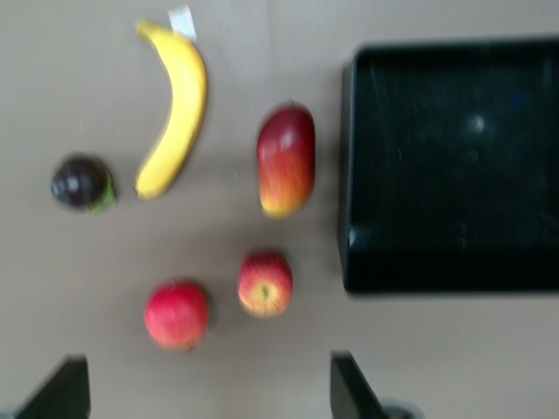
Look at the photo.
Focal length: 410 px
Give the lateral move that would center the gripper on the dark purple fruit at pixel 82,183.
left by 160 millimeters

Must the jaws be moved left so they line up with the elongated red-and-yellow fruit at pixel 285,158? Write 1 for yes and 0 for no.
0

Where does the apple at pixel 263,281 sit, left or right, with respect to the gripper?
right

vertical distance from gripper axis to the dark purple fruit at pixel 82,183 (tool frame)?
up by 67 millimeters

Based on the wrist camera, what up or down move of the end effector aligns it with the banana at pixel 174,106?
up by 148 millimeters

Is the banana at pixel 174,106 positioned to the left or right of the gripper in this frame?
left

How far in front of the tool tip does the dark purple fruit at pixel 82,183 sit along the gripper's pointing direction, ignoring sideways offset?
290 millimeters

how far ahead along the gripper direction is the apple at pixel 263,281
294 millimeters

